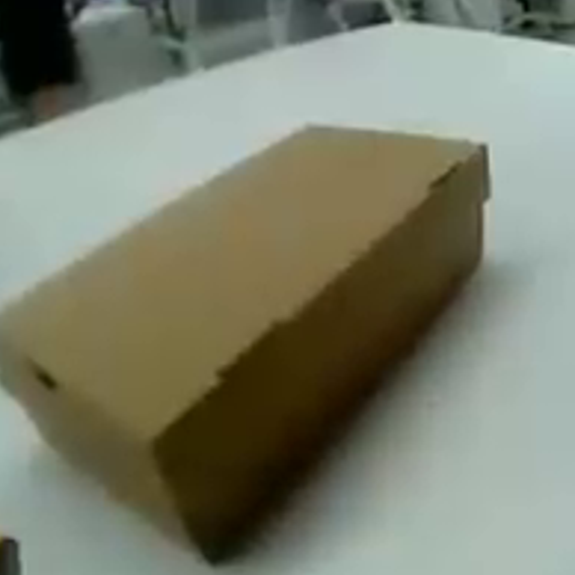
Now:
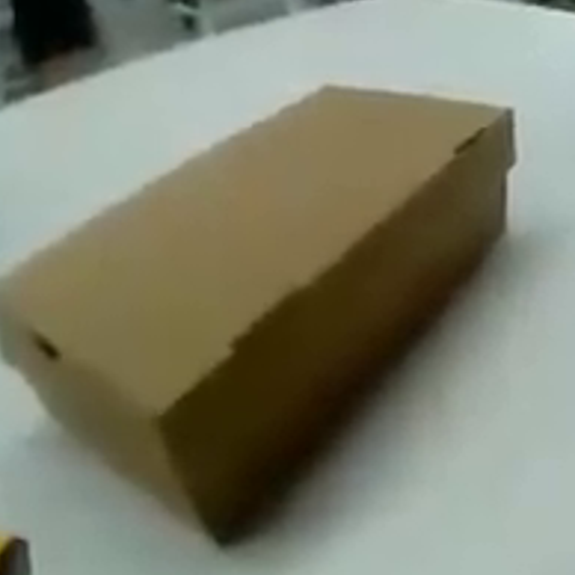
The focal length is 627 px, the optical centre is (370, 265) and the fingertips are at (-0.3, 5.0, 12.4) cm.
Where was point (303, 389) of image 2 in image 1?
[289, 416]
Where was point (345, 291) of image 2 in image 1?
[326, 324]
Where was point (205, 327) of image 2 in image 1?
[194, 357]
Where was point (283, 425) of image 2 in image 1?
[269, 450]
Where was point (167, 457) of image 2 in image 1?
[160, 482]
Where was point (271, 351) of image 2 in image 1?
[256, 380]
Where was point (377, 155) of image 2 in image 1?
[356, 192]
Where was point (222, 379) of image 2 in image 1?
[211, 406]
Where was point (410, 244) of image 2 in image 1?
[389, 277]
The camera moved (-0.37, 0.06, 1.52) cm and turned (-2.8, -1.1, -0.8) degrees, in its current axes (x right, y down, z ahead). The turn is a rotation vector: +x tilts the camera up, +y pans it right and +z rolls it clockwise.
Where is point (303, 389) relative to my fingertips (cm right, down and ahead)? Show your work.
Match in image 1: (289, 416)
Lens distortion: small
With the camera's turn undone = (289, 416) rotated by (2.8, 1.1, 0.8) degrees = (300, 383)
Disparity in y = 383 − 389 = -6 px, too small to triangulate
Depth ≈ 27.5 cm
Right of the camera ≈ -3.0 cm
Down from the camera ≈ 5.6 cm
Offset = (right, down, depth) − fingertips = (-3.0, 5.6, 27.5) − (-0.3, 5.0, 12.4) = (-2.7, 0.6, 15.1) cm
Would the fingertips close on that exact spot? no
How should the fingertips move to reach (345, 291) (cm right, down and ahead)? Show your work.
Match in image 1: (326, 324)
Lens distortion: small
With the camera's turn undone = (326, 324) rotated by (2.8, 1.1, 0.8) degrees = (338, 293)
Disparity in x = 338 − 345 = -7 px, too small to triangulate
Depth ≈ 28.2 cm
Right of the camera = (x − centre x) × depth / focal length = (345 − 370) × 28.2 / 627 = -1.1 cm
Down from the camera = (y − centre y) × depth / focal length = (291 − 265) × 28.2 / 627 = 1.2 cm
Offset = (right, down, depth) − fingertips = (-1.1, 1.2, 28.2) − (-0.3, 5.0, 12.4) = (-0.8, -3.8, 15.8) cm
Would the fingertips close on that exact spot? no
